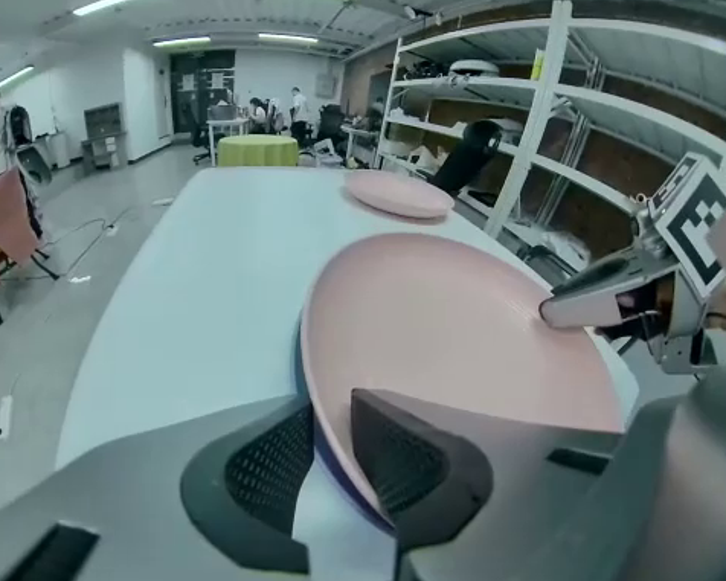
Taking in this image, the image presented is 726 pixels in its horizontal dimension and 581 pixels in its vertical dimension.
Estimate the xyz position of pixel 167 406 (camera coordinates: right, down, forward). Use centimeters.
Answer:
(-13.2, 8.4, 11.7)

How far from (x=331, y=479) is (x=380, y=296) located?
0.15 meters

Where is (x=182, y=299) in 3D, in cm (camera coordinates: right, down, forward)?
(-17.4, 1.1, 18.4)

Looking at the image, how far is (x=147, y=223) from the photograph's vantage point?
1.60m

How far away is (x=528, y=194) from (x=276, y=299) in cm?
224.7

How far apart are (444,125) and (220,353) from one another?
3246mm

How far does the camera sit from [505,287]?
25.5 cm

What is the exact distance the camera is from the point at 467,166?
4.155ft

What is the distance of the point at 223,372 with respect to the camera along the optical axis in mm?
149

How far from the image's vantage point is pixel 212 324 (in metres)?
0.18

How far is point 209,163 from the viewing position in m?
3.19

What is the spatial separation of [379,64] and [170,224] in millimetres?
5584

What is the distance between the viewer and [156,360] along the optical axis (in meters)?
0.14

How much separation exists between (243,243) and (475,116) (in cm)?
282.7

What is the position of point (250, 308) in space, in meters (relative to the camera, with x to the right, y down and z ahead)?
(-0.104, 0.018, 0.200)

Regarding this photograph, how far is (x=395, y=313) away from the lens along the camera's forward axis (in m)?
0.22

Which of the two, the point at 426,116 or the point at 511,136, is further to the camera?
the point at 426,116

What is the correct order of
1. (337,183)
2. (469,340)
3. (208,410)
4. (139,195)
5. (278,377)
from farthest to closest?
(139,195) > (337,183) > (469,340) > (278,377) > (208,410)

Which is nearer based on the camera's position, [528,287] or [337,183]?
[528,287]

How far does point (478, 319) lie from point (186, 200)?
0.50 m

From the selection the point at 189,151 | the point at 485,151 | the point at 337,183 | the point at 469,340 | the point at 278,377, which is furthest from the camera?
the point at 189,151

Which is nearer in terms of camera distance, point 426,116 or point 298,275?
point 298,275

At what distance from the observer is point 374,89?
119.90 inches
